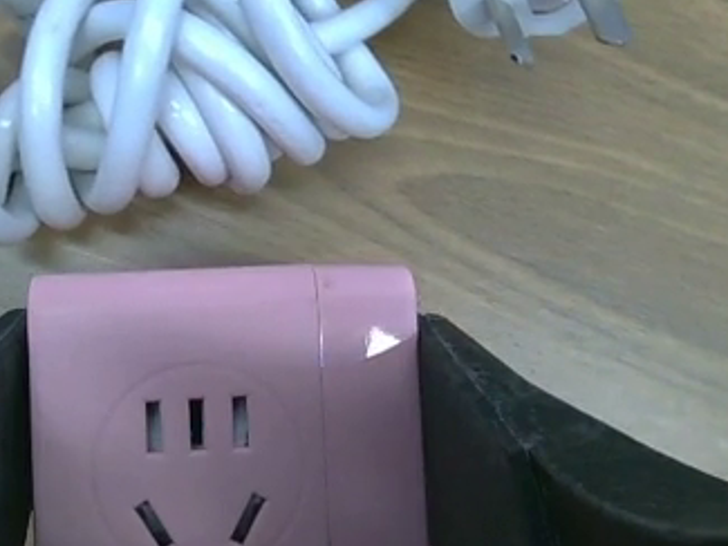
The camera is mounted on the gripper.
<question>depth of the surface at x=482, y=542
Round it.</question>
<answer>It's 11 centimeters away.</answer>
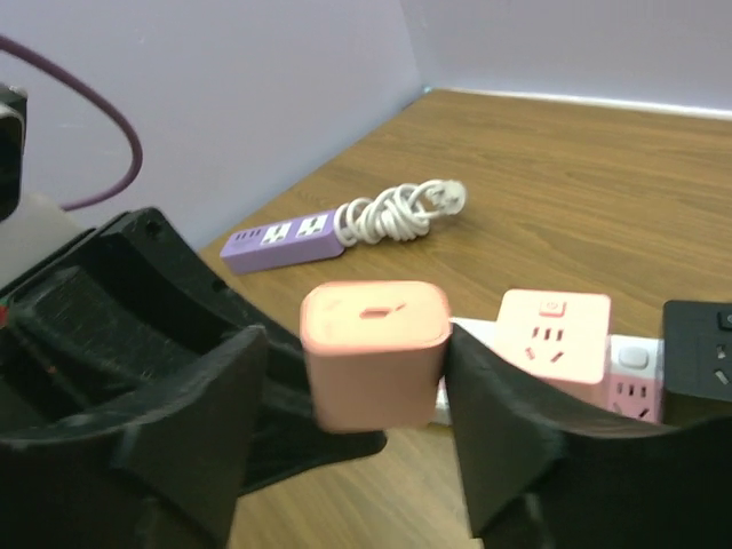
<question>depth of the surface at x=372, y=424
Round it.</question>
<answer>It's 14 centimeters away.</answer>
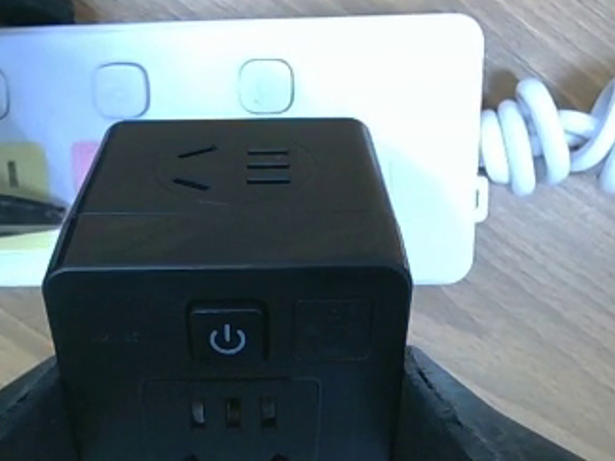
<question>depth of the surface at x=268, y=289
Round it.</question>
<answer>It's 12 centimeters away.</answer>
